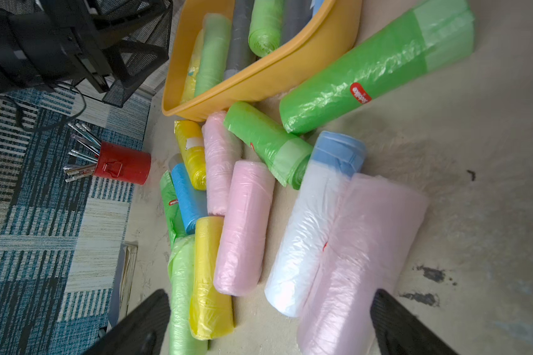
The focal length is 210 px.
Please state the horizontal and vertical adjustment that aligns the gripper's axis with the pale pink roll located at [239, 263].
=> left by 3 cm, down by 8 cm
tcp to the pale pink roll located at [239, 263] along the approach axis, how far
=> 10 cm
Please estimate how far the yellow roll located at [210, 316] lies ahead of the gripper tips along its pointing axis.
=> 9 cm
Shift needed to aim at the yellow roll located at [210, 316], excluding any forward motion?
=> left by 7 cm, down by 15 cm
